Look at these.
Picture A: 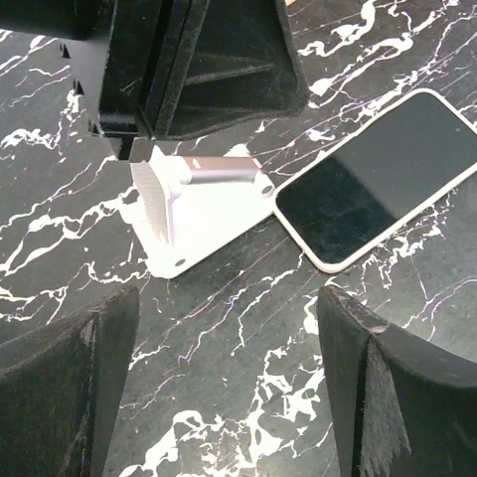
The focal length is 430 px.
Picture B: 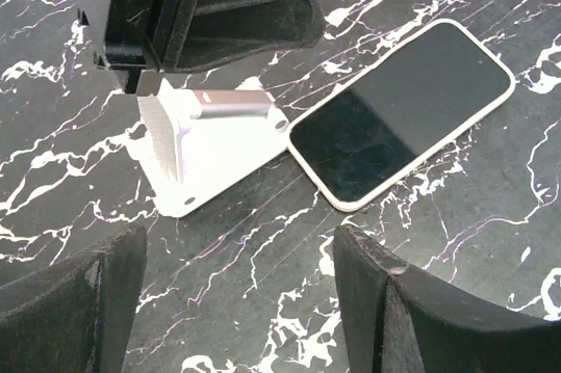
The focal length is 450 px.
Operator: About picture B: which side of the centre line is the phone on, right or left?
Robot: right
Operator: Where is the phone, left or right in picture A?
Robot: right
